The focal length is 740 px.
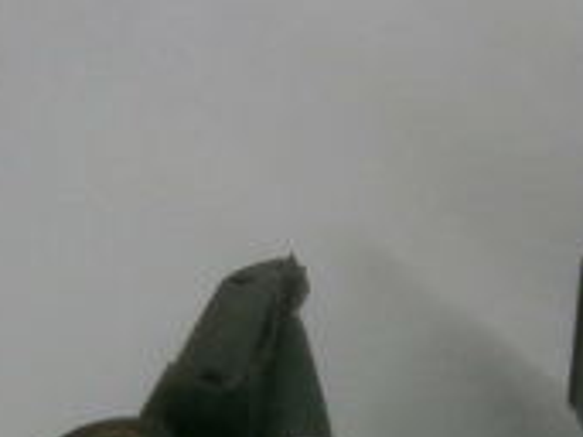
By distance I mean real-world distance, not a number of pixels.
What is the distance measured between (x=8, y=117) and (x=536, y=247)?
114mm

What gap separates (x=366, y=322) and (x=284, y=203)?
0.029m

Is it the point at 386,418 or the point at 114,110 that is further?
the point at 114,110

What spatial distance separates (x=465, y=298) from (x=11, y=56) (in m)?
0.111

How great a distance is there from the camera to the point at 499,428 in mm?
125

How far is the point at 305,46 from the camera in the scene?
160 mm

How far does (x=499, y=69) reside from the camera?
15.1cm

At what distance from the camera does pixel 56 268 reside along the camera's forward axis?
0.518 feet

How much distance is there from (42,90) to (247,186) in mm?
51

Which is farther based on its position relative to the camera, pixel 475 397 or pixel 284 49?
pixel 284 49

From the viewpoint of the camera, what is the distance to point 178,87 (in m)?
0.162

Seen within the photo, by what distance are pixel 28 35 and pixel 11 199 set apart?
0.122ft

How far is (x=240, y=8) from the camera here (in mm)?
166

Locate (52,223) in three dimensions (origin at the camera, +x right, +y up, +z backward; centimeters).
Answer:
(-4.9, -0.1, -16.0)

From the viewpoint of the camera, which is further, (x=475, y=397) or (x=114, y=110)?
(x=114, y=110)

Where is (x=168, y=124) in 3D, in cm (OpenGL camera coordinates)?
(-2.5, 1.9, -16.0)

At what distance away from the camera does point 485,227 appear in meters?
0.141

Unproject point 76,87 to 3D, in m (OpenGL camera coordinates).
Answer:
(-0.045, 0.028, -0.166)

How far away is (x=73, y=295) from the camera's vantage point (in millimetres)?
156

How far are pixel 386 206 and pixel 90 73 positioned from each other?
7.1 cm

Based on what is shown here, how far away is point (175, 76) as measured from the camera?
0.163 metres
